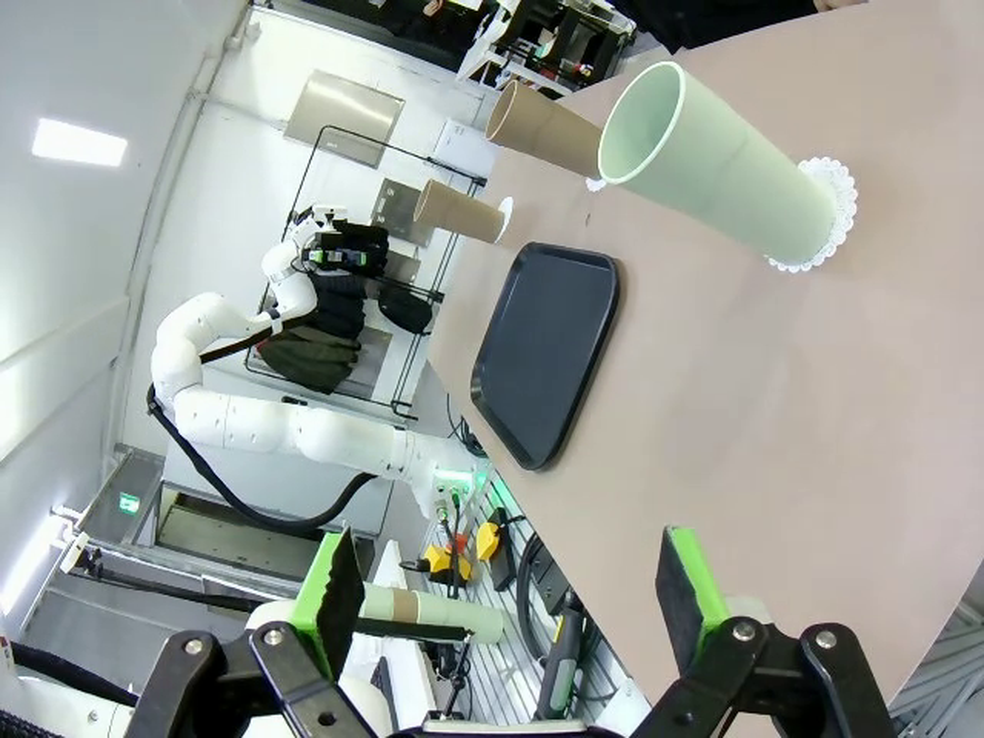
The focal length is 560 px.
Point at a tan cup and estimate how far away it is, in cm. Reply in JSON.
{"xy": [528, 123], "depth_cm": 61.4}
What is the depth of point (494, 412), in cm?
80.4
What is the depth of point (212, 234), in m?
3.872
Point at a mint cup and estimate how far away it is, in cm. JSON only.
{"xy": [674, 146], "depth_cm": 27.6}
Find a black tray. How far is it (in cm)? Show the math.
Location: (558, 300)
Opposite edges: (504, 443), (578, 251)
Apparent span = sqrt((578 - 504)**2 + (443 - 251)**2) = 206 px
True span ~ 26.3 cm
Distance from the camera = focal length * true span / apparent span = 560 * 26.3 / 206 = 71.5 cm
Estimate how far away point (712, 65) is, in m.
0.510
